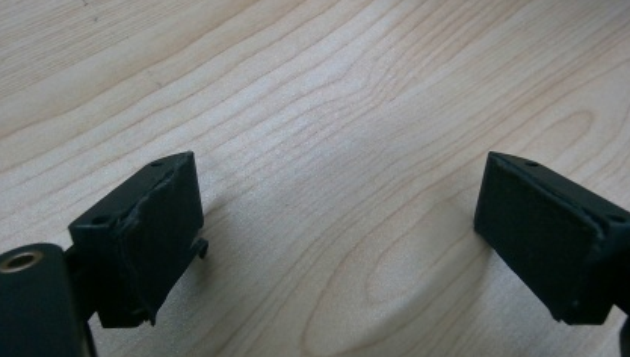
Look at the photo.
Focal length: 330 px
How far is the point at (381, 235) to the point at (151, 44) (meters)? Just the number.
0.11
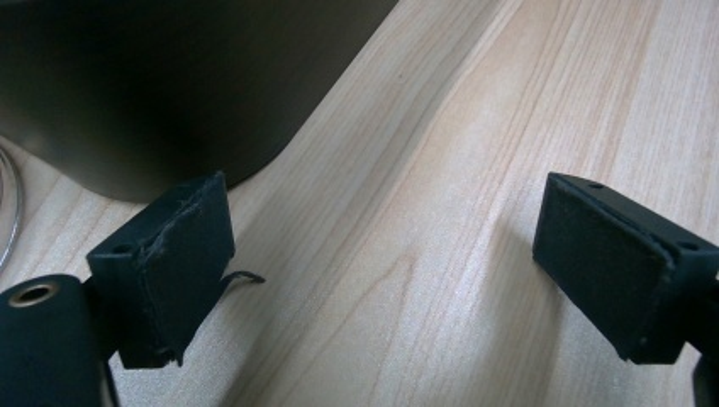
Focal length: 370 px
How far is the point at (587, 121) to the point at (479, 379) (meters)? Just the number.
0.09
